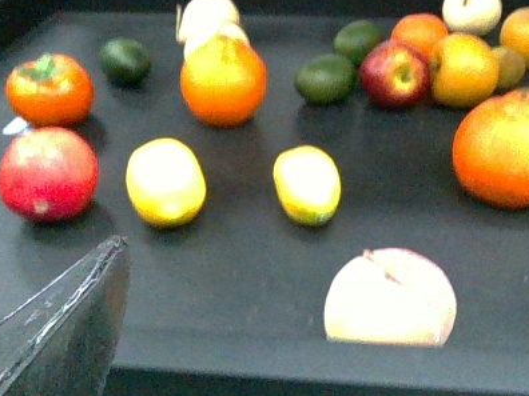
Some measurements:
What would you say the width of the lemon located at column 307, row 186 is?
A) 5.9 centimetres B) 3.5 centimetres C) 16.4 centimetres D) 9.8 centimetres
A)
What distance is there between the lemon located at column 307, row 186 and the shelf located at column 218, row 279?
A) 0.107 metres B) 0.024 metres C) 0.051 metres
A)
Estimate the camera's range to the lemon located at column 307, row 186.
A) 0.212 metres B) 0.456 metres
B)
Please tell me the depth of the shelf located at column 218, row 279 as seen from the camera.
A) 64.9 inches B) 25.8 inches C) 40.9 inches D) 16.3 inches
D)
